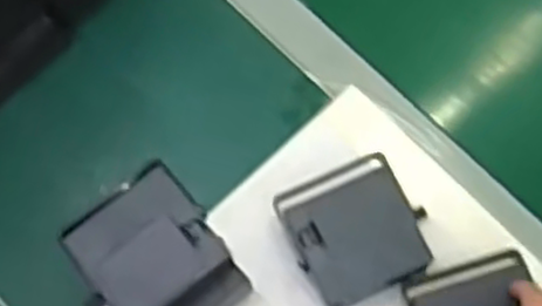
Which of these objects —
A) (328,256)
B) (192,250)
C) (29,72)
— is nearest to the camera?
(192,250)

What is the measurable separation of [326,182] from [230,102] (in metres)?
0.126

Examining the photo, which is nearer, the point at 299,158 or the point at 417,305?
the point at 417,305

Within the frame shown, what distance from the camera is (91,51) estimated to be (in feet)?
2.337

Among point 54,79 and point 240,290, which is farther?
point 54,79

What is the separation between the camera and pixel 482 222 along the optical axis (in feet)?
2.063

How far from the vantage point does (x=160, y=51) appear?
71.3 cm

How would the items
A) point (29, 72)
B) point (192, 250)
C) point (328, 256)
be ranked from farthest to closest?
point (29, 72), point (328, 256), point (192, 250)

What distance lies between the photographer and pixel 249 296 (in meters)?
0.635

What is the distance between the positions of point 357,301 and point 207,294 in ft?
0.375

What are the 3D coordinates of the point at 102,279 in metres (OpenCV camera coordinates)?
(-0.113, 0.085, 0.566)

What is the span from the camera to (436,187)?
64.7 cm

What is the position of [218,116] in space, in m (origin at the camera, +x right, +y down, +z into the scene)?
(-0.043, -0.030, 0.701)

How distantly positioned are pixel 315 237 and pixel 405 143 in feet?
0.387

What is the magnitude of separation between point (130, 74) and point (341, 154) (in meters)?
0.191

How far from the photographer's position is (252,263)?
0.643 meters

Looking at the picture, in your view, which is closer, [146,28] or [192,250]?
[192,250]

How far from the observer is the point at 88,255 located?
1.875ft

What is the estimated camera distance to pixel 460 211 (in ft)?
2.084

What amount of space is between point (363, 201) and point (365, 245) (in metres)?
0.033

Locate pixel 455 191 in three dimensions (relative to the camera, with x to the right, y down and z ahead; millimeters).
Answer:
(142, 30, 645)

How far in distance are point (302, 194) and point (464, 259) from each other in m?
0.126

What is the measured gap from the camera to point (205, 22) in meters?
0.717
